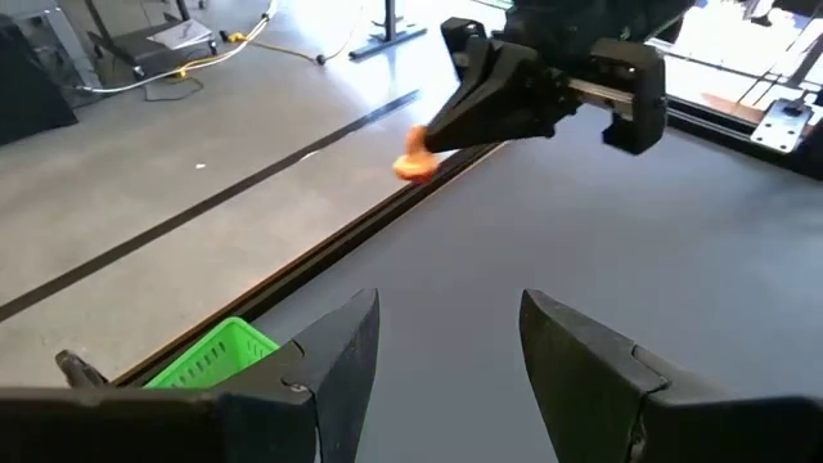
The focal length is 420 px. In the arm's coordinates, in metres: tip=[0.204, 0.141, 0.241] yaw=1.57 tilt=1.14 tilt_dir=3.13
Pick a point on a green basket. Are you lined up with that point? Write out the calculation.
Green basket: at (212, 354)
Where the gripper would land if lowered straight down: below the image
Offset right in the image ≈ -0.166 m
Offset up in the image ≈ 0.101 m
Image right, in the arm's axes = (cos(yaw), sin(yaw)) = (cos(1.57), sin(1.57)) = (0.001, 1.000)
Image up, in the arm's axes = (-sin(yaw), cos(yaw)) = (-1.000, 0.001)
Move = offset right × image right + offset up × image up = -0.166 × (0.001, 1.000) + 0.101 × (-1.000, 0.001) = (-0.101, -0.166) m
Goal = tip + move = (0.204, 0.141) + (-0.101, -0.166) = (0.103, -0.025) m
Distance to move = √((-0.101)² + (-0.166)²) = 0.194 m
Lined up (within 0.02 m)? 0.194 ≥ 0.02, so no
